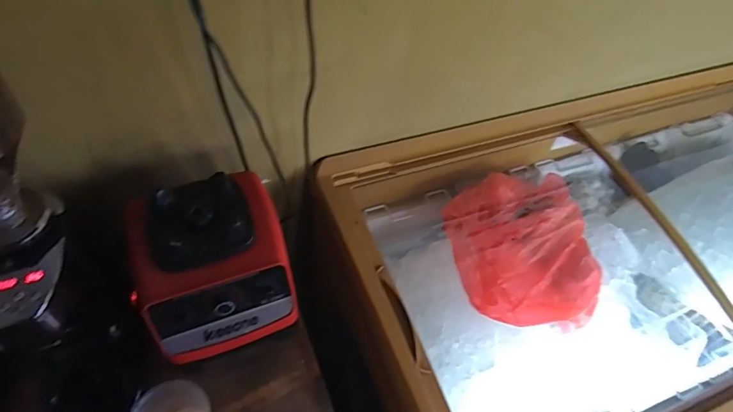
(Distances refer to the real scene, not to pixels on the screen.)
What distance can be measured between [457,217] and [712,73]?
2.598 ft

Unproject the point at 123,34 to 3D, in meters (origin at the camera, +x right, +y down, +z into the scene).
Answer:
(-0.277, -0.195, 0.531)

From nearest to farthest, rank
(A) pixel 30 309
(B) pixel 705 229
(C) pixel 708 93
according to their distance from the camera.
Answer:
1. (A) pixel 30 309
2. (B) pixel 705 229
3. (C) pixel 708 93

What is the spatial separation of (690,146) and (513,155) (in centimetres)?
55.8

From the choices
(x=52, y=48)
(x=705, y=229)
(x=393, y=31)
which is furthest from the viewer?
(x=705, y=229)

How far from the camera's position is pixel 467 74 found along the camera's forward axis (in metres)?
0.860

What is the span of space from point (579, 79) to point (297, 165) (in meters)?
0.619

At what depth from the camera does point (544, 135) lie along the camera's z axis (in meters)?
1.007

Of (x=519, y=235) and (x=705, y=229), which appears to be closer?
(x=519, y=235)

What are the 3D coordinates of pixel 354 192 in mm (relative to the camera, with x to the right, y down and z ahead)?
(-22, -26, 865)

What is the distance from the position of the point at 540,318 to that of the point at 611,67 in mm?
594

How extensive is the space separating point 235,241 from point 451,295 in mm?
392

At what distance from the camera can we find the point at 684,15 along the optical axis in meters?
0.988

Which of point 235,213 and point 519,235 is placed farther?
point 519,235

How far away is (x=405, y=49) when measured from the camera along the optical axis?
74.8 centimetres

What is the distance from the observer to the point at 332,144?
2.701 ft

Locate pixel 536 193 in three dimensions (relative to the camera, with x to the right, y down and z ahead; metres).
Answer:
(0.332, -0.024, 0.908)

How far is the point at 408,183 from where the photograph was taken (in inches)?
36.45

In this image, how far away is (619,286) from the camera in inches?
32.76

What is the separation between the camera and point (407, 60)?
76.7 cm

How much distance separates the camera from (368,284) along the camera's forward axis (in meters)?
0.739

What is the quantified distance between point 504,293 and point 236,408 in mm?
435

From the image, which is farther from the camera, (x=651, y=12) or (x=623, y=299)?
(x=651, y=12)
